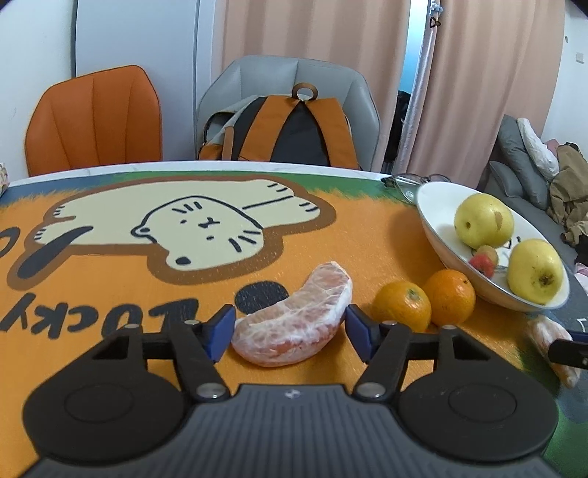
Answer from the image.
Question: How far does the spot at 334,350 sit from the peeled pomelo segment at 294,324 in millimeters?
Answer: about 43 mm

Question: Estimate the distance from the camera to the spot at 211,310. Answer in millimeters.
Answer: about 169 mm

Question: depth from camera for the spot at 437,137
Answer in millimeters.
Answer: about 1389 mm

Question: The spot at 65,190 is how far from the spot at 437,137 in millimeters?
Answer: about 1731 mm

